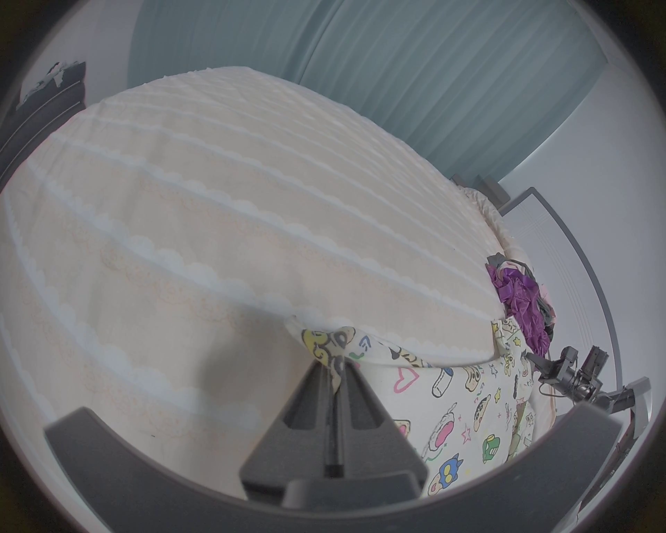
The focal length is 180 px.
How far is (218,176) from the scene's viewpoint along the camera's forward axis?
0.535 ft

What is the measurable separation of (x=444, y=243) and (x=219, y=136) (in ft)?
1.465

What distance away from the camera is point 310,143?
0.293 metres

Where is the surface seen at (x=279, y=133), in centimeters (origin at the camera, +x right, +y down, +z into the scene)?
(-9.3, -23.3, 26.6)

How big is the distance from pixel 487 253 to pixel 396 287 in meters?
0.582

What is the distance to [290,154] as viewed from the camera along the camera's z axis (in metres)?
0.244

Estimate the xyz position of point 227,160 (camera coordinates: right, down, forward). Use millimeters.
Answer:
(-126, -128, 180)

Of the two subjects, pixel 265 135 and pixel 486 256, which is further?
pixel 486 256

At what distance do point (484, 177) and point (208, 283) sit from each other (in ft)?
6.496

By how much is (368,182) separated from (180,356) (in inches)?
13.62

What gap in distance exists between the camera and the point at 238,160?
0.618 feet

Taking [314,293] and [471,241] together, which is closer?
[314,293]

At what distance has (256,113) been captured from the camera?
0.279 m

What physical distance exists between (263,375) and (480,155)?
185.6cm

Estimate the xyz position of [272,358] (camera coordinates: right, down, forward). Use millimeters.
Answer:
(-40, 61, 109)

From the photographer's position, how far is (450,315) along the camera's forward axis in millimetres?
227

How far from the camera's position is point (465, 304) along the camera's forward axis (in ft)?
0.877

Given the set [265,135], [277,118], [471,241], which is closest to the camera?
[265,135]

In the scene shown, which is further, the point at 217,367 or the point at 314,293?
the point at 314,293

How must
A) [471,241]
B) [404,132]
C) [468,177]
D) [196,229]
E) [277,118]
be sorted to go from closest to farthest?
1. [196,229]
2. [277,118]
3. [471,241]
4. [404,132]
5. [468,177]

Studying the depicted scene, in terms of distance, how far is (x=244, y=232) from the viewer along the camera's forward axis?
0.482 ft

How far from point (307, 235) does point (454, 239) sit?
1.283 feet

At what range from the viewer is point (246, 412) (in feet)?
0.276
